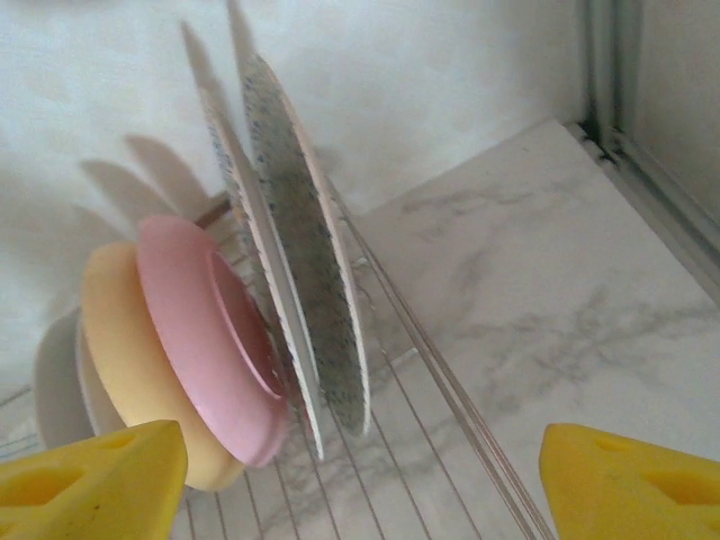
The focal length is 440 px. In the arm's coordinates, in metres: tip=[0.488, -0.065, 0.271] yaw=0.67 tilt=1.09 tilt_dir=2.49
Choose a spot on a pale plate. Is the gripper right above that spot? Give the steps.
Pale plate: pixel (241, 179)
Going straight down, the gripper lands at: (533, 533)
Error right in the picture ≈ -0.065 m
Error up in the picture ≈ 0.122 m
Picture right, in the arm's axes = (cos(yaw), sin(yaw)) = (cos(0.67), sin(0.67)) = (0.784, 0.621)
Picture up, in the arm's axes = (-sin(yaw), cos(yaw)) = (-0.621, 0.784)
Move = error right · picture right + error up · picture up = -0.065 · (0.784, 0.621) + 0.122 · (-0.621, 0.784) = (-0.127, 0.055) m
New position = tip + move = (0.488, -0.065) + (-0.127, 0.055) = (0.361, -0.010) m
Length of the move = √((-0.127)² + 0.055²) = 0.138 m
Lined up (within 0.02 m)? 0.138 ≥ 0.02, so no
